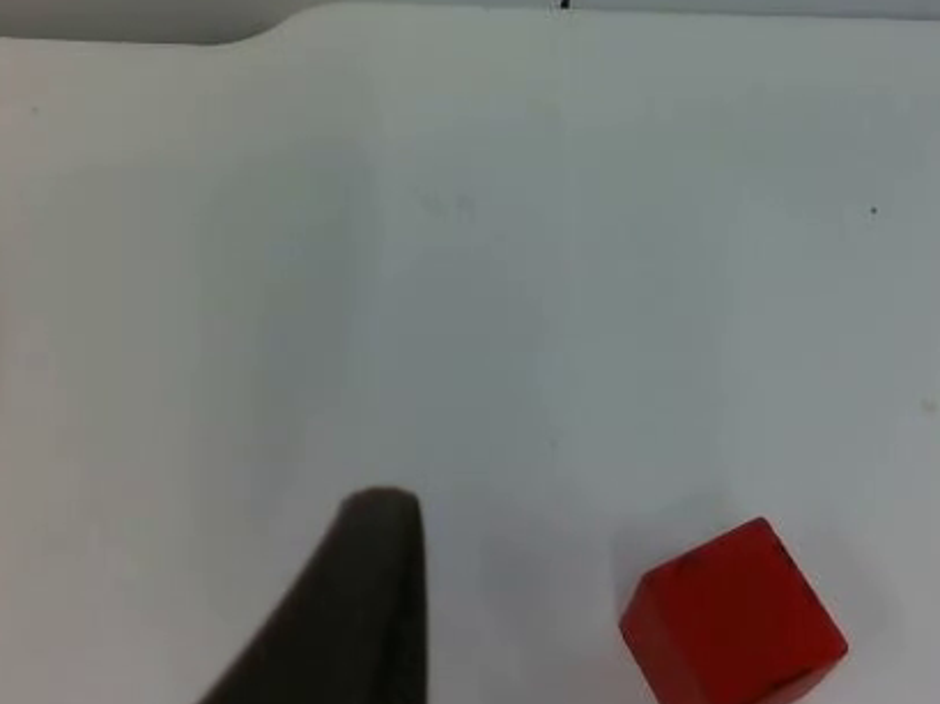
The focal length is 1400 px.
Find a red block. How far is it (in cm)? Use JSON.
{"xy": [732, 624], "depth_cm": 45.0}
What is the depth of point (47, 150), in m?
0.601
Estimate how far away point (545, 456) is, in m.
0.536
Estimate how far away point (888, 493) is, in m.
0.539
